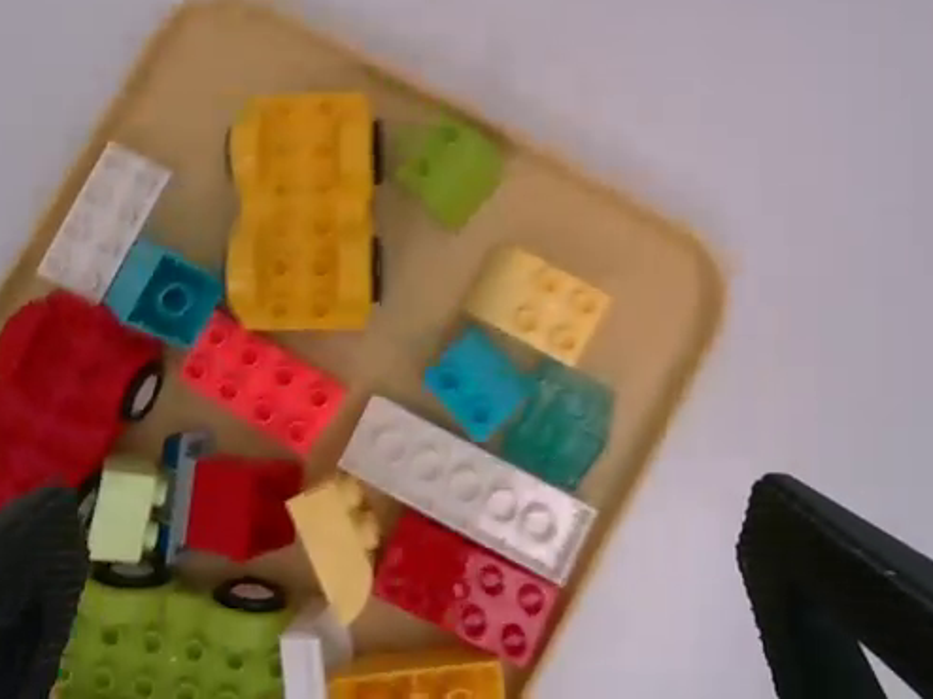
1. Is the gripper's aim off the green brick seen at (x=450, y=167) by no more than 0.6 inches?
No.
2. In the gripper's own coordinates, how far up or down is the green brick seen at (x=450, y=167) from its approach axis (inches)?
Down 1.1 inches.
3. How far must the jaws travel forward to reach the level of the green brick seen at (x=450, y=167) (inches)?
8.3 inches.
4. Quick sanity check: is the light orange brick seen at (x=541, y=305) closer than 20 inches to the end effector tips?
Yes.
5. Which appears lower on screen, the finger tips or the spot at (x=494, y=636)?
The spot at (x=494, y=636).
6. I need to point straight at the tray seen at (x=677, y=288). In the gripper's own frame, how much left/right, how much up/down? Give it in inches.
Right 4.4 inches, down 3.0 inches.
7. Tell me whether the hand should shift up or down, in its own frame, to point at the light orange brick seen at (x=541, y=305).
Down.
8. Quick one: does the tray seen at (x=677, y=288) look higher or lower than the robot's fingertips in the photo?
Higher.
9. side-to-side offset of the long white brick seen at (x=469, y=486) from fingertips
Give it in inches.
Right 0.9 inches.
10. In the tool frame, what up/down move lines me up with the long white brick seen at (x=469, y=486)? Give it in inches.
Down 5.5 inches.
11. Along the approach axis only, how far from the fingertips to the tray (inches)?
7.9 inches.
